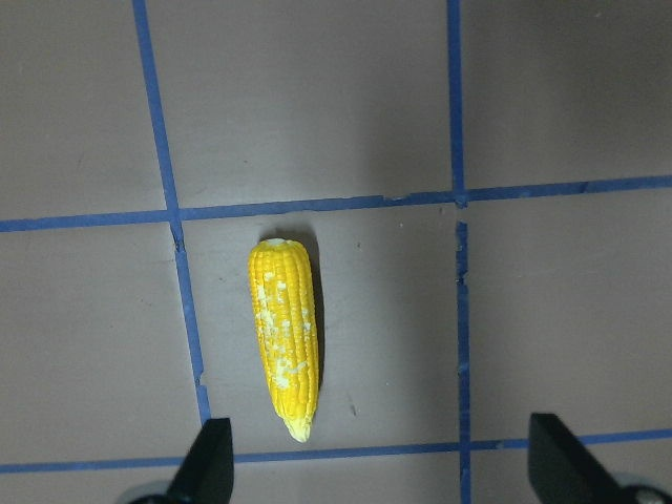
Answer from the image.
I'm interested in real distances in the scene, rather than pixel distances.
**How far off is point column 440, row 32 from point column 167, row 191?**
roughly 24.8 cm

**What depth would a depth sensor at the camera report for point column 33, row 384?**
Depth: 44.5 cm.

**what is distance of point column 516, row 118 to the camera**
About 38.1 cm from the camera.

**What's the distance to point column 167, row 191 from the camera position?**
That's 39.8 cm.

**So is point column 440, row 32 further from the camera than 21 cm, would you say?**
Yes

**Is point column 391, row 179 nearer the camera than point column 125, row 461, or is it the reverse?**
It's point column 391, row 179.

